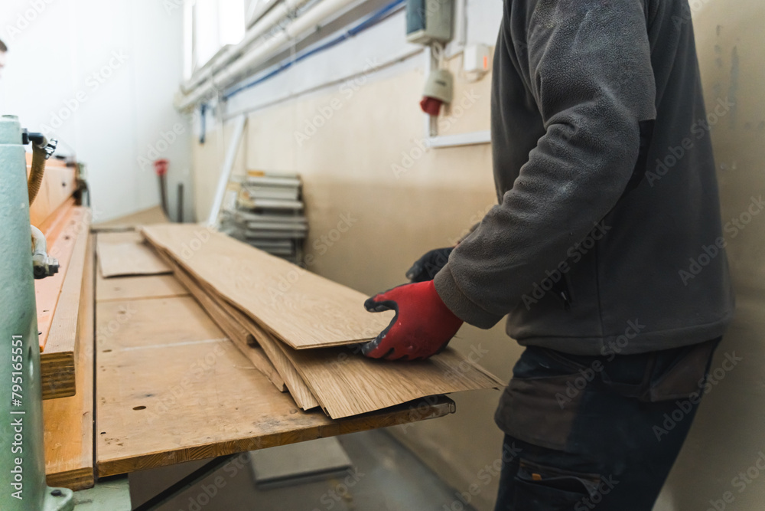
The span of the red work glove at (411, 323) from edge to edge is 4.7 in.
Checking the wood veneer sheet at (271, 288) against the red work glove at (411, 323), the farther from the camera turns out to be the wood veneer sheet.
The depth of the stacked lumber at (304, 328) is 46.1 in.
